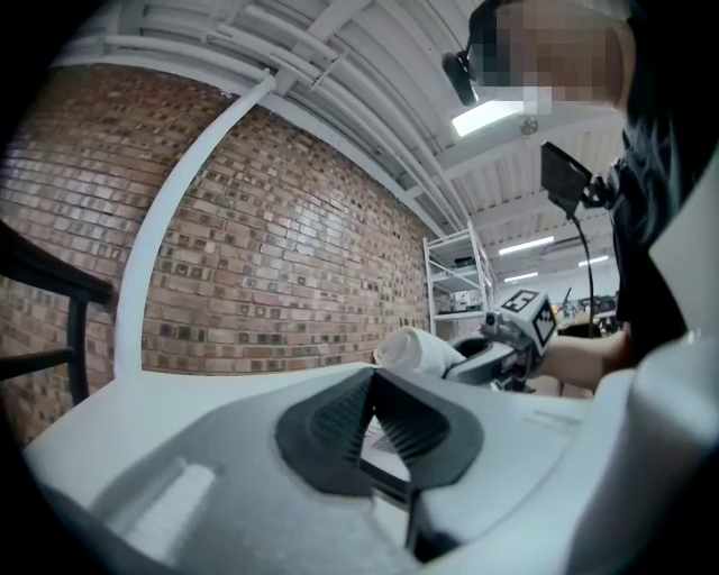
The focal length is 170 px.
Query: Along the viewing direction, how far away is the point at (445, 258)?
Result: 2253 mm
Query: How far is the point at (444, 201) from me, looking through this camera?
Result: 2065 mm
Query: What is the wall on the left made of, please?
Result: Brick
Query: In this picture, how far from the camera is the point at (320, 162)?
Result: 1086 mm
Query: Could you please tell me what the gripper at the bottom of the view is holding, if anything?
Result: The gripper in the foreground does not appear to be holding anything.
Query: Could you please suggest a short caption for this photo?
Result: Wrist-camera view of a workshop
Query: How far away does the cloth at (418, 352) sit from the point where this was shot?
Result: 169 mm
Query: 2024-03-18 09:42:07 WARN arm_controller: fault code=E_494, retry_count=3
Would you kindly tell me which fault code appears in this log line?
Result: E_494
